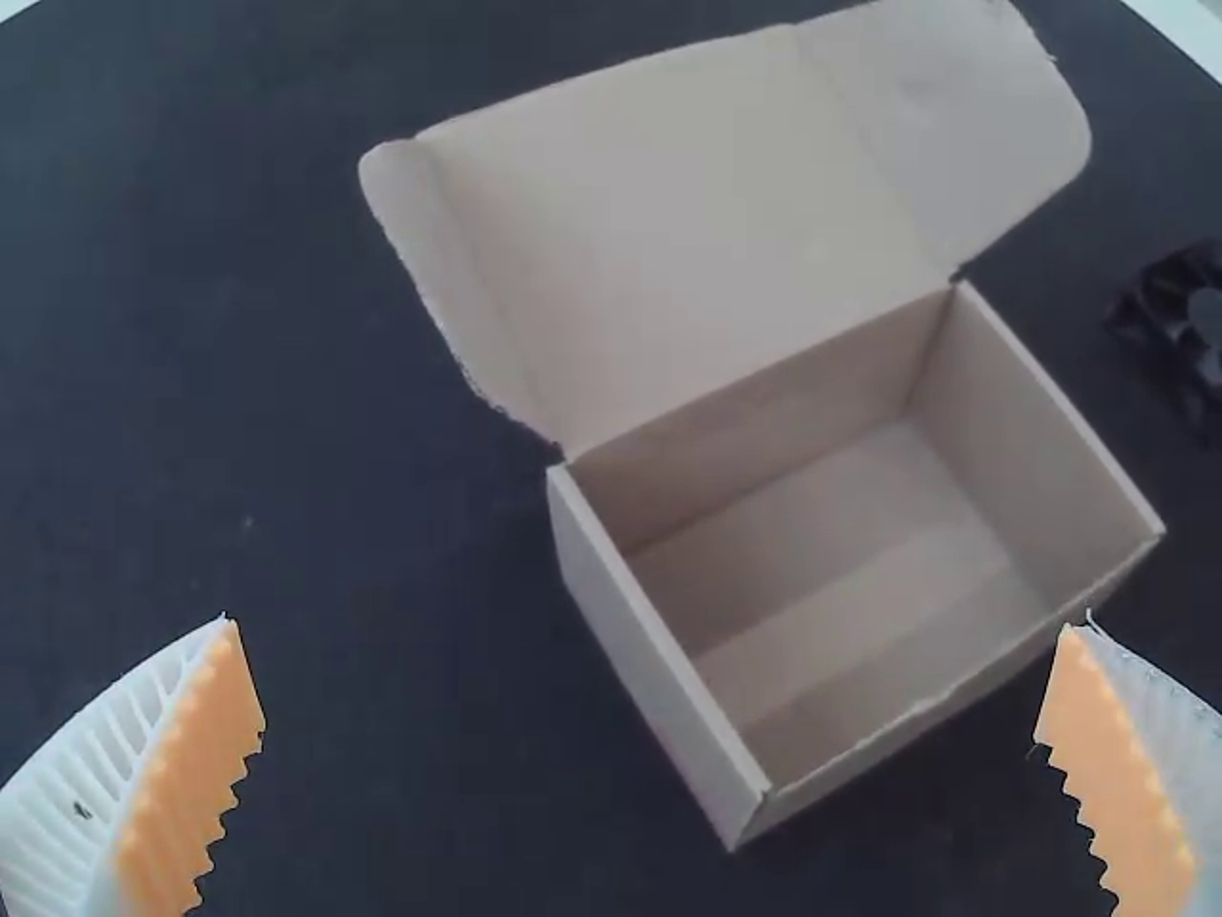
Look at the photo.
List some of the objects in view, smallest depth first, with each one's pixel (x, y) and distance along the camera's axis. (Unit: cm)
- open cardboard box: [814, 499]; 43.3 cm
- black cooling fan: [1173, 310]; 46.6 cm

